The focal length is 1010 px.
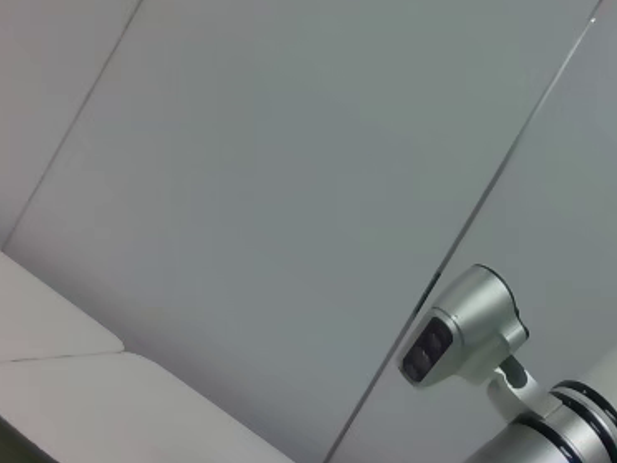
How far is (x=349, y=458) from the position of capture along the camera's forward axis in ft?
2.848

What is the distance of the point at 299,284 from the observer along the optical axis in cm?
89.0

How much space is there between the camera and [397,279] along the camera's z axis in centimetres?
86.4

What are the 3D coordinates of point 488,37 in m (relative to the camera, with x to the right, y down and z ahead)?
(0.153, -0.165, 0.850)

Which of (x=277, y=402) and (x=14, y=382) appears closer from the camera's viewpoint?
(x=14, y=382)

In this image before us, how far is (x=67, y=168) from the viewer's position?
962 millimetres

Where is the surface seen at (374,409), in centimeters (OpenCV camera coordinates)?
(5.6, 15.1, 86.4)

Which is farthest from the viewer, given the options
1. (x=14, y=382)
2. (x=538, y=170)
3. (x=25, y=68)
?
(x=25, y=68)

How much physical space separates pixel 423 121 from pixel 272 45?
0.157 m

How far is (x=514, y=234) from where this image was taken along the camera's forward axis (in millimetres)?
835

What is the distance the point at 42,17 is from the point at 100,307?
28.3 centimetres

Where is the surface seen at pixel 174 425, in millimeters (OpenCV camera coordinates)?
(-102, 149, 788)

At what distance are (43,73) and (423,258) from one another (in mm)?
406

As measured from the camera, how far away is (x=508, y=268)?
836 mm

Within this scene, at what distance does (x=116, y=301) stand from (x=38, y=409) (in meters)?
0.259

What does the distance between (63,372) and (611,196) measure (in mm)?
451

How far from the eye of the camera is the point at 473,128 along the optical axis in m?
0.850

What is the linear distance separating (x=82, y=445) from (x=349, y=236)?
30.7 cm

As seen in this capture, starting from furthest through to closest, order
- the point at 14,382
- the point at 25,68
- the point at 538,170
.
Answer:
the point at 25,68
the point at 538,170
the point at 14,382

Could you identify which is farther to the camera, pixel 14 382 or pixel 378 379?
pixel 378 379

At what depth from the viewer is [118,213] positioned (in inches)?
37.18

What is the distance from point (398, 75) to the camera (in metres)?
0.872

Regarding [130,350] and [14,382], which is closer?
[14,382]
